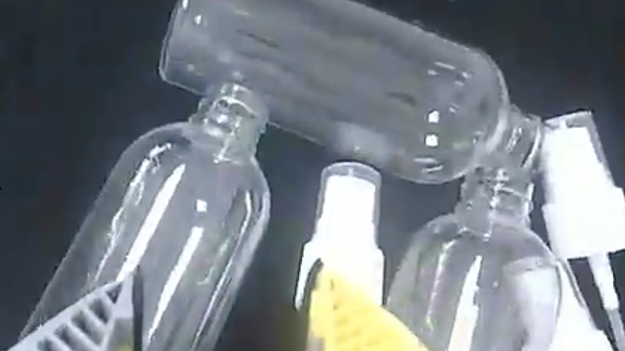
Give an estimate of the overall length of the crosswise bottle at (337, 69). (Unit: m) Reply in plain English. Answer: I'd put the crosswise bottle at (337, 69) at 0.094 m.
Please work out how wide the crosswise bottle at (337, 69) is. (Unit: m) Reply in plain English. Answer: Looks like 0.039 m.
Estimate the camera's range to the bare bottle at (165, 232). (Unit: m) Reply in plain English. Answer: Depth: 0.159 m.
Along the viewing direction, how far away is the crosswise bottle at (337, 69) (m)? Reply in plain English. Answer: 0.180 m or so.
